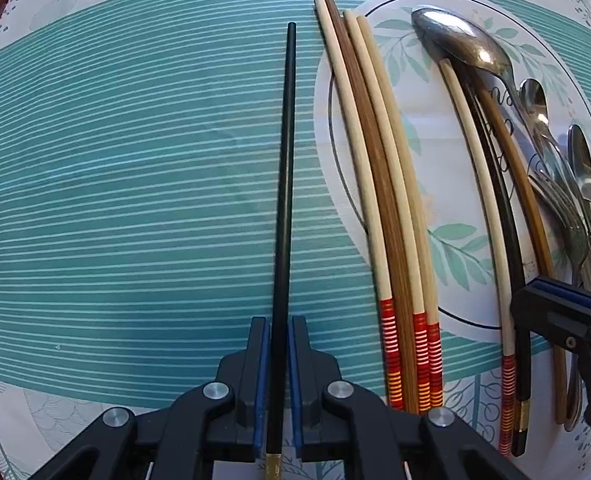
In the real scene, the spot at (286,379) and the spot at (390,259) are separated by 6.4 centimeters, point to point.
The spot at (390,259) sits 12.7 centimeters from the camera.
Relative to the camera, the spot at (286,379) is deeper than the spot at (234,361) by 3.3 centimeters.
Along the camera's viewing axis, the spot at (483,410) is 12.7 centimeters out.
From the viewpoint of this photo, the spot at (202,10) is 13.5 centimeters away.
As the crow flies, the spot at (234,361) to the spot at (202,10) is 16.5 centimeters.
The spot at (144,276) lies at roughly 12.7 centimeters from the camera.
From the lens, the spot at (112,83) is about 13.1 centimeters away.
